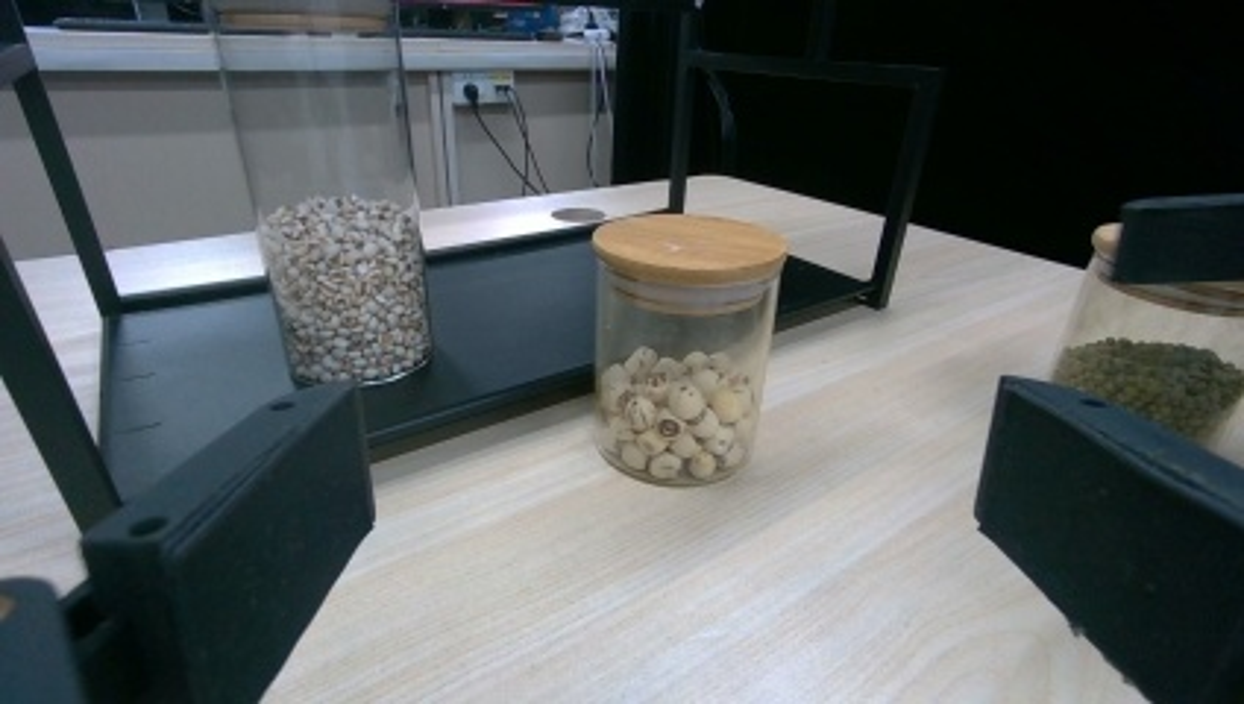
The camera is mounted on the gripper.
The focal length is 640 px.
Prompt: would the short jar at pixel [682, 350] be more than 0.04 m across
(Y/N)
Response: Y

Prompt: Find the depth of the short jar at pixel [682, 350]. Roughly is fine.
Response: The depth is 21 cm.

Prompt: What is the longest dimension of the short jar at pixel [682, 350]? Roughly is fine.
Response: It's about 10 cm long.

